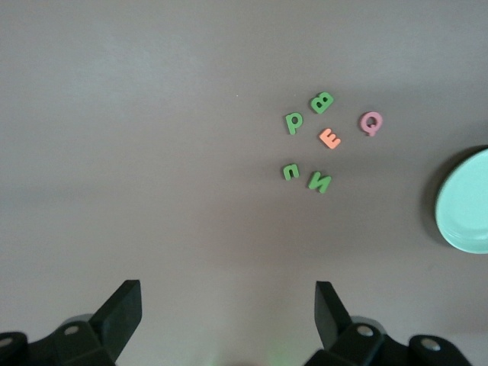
How far apart are the jaw tips and the green letter at (319,182) in metres? Approx. 0.371 metres
